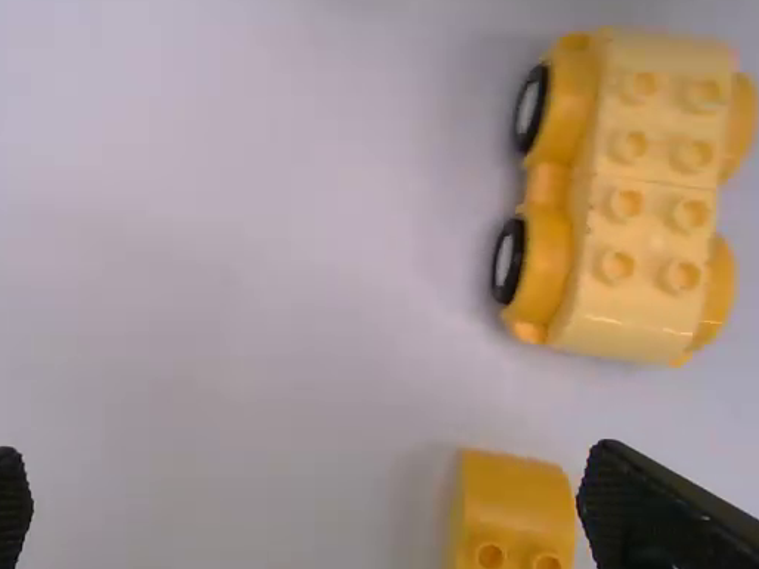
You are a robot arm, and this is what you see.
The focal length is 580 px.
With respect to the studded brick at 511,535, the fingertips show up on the left side of the frame.
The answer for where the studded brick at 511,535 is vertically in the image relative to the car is down.
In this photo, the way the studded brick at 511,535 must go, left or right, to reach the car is right.
